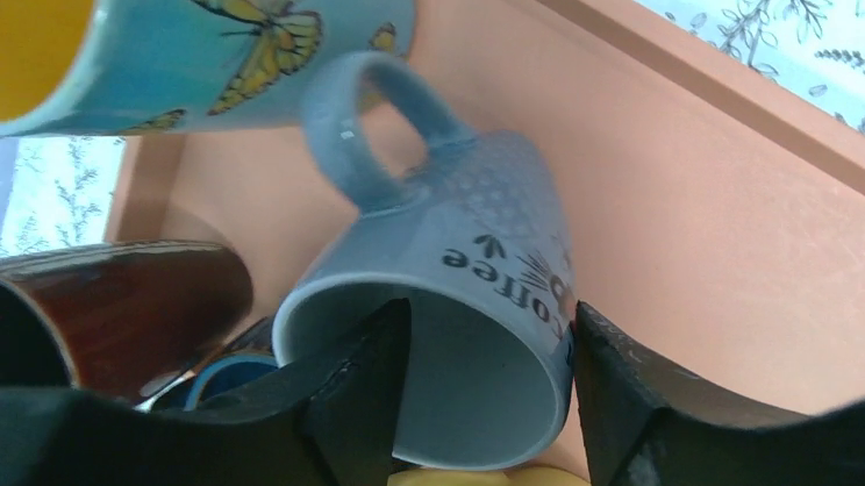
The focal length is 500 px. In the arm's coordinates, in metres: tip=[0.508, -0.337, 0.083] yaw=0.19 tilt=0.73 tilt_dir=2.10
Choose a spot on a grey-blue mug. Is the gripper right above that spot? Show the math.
Grey-blue mug: at (457, 244)
Going straight down, the gripper lands at: (525, 272)
Error right in the picture ~ 0.003 m
Error up in the picture ~ 0.026 m
Picture right, in the arm's axes = (cos(yaw), sin(yaw)) = (cos(0.19), sin(0.19)) = (0.982, 0.189)
Picture up, in the arm's axes = (-sin(yaw), cos(yaw)) = (-0.189, 0.982)
Move = error right * picture right + error up * picture up = 0.003 * (0.982, 0.189) + 0.026 * (-0.189, 0.982) = (-0.002, 0.026) m
New position = tip + move = (0.508, -0.337) + (-0.002, 0.026) = (0.506, -0.311) m
Length of the move = sqrt((-0.002)**2 + 0.026**2) = 0.026 m
Lined up (within 0.02 m)? 0.026 >= 0.02, so no
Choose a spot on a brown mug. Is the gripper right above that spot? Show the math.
Brown mug: at (121, 311)
Going straight down, the gripper lands at: (525, 272)
Error right in the picture ~ -0.122 m
Error up in the picture ~ -0.006 m
Picture right, in the arm's axes = (cos(yaw), sin(yaw)) = (cos(0.19), sin(0.19)) = (0.982, 0.189)
Picture up, in the arm's axes = (-sin(yaw), cos(yaw)) = (-0.189, 0.982)
Move = error right * picture right + error up * picture up = -0.122 * (0.982, 0.189) + (-0.006) * (-0.189, 0.982) = (-0.119, -0.029) m
New position = tip + move = (0.508, -0.337) + (-0.119, -0.029) = (0.389, -0.366) m
Length of the move = sqrt((-0.119)**2 + (-0.029)**2) = 0.122 m
Lined up (within 0.02 m)? 0.122 >= 0.02, so no
